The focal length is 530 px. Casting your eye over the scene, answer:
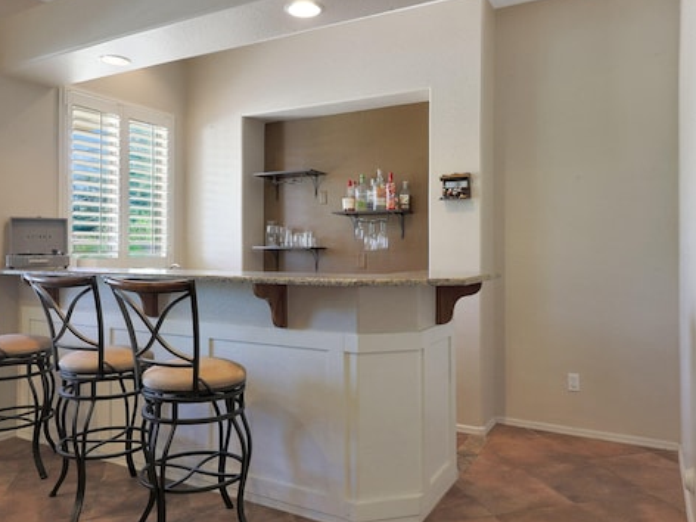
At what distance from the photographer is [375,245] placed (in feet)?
14.2

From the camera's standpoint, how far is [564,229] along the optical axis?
368cm

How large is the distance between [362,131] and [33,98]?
243cm

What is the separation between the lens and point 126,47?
3.01 meters

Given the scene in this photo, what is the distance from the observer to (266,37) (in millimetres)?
2867

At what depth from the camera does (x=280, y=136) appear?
4767 mm

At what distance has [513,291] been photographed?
3.86 m

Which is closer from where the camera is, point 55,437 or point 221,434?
point 221,434

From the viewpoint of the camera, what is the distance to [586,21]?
3.56 meters

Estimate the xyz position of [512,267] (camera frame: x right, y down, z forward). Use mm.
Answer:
(1188, 46, 3860)

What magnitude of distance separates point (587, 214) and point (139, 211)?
137 inches

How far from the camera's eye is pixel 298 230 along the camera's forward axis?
15.4 feet

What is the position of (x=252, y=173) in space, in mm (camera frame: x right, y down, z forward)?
(-854, -789, 4712)

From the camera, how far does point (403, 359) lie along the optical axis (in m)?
2.43

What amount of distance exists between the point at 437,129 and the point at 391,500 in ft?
7.94

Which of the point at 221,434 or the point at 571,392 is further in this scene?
the point at 571,392

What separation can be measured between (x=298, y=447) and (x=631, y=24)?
3313 mm

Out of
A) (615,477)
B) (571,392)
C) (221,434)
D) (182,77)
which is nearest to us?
(221,434)

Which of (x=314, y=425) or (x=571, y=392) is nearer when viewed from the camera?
(x=314, y=425)

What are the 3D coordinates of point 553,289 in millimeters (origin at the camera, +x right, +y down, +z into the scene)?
(1431, 198, 3727)

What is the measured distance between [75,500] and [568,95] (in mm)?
3752

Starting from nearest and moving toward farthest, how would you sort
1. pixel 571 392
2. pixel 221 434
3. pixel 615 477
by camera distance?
pixel 221 434
pixel 615 477
pixel 571 392

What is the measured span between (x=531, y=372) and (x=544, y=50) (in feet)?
7.42
